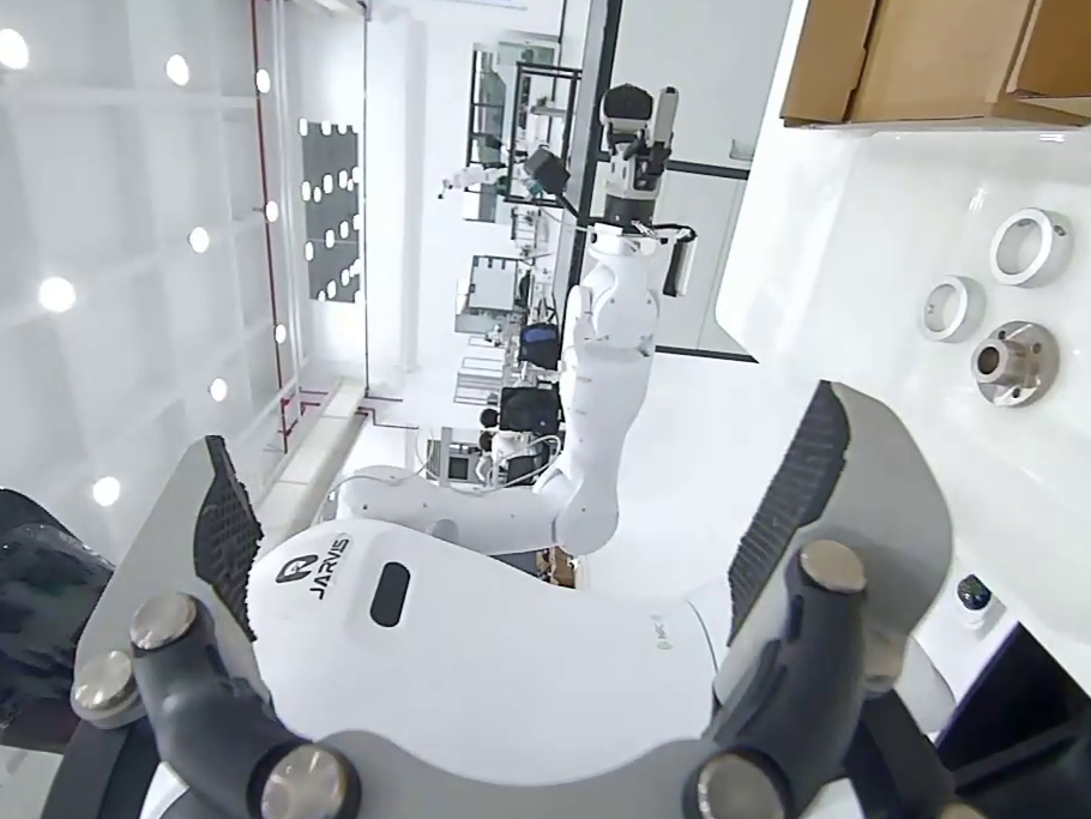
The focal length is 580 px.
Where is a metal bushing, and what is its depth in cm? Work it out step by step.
Position in the image: (1013, 361)
Edge pixels: (983, 394), (1050, 334)
Size in pixels = sqrt((1050 - 983)^2 + (394 - 334)^2) = 90 px
Physical size ≈ 5.3 cm
Distance = focal length * physical size / size in pixels = 580 * 5.3 / 90 = 34.2 cm
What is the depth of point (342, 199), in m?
6.29
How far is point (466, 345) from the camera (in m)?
6.71
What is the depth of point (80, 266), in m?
4.07
